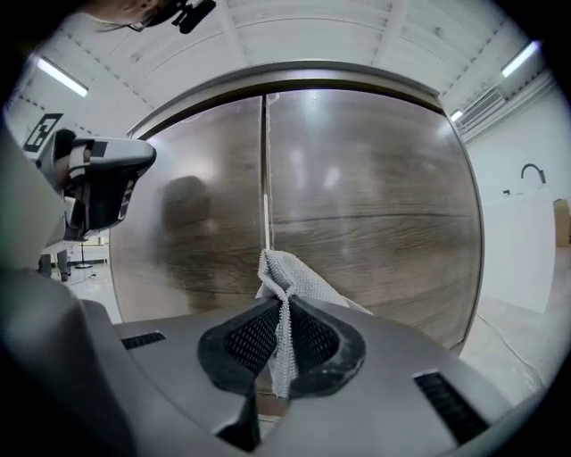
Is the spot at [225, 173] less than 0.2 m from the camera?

no

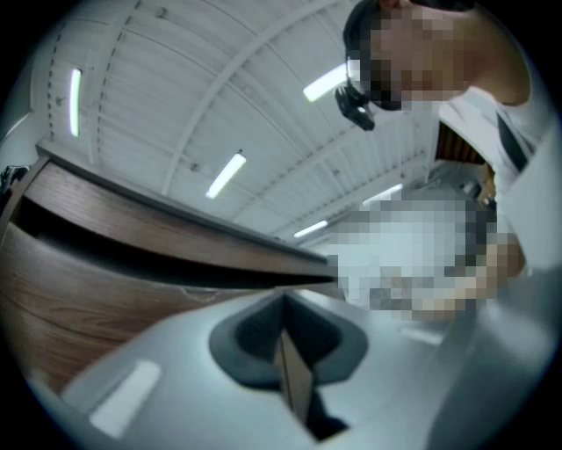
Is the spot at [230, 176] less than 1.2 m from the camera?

no

